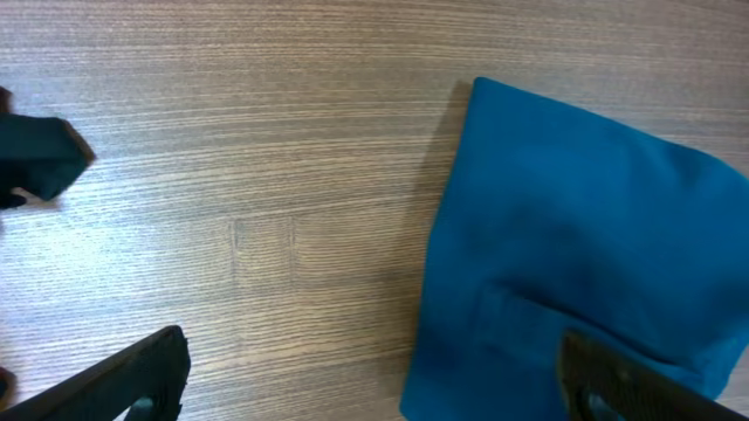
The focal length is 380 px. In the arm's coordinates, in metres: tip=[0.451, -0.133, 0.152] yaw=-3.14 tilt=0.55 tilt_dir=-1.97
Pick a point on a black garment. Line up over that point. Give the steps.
Black garment: at (42, 157)
Where the gripper would land: (316, 271)
Error right in the picture ~ -0.152 m
Error up in the picture ~ 0.065 m
Picture right, in the arm's axes = (cos(yaw), sin(yaw)) = (cos(-3.14), sin(-3.14)) = (-1.000, -0.002)
Picture up, in the arm's axes = (-sin(yaw), cos(yaw)) = (0.002, -1.000)
Move = error right * picture right + error up * picture up = -0.152 * (-1.000, -0.002) + 0.065 * (0.002, -1.000) = (0.152, -0.065) m
New position = tip + move = (0.451, -0.133) + (0.152, -0.065) = (0.603, -0.198) m
Distance to move = sqrt(0.152**2 + (-0.065)**2) = 0.165 m
Already lined up (within 0.02 m)? 0.165 >= 0.02, so no
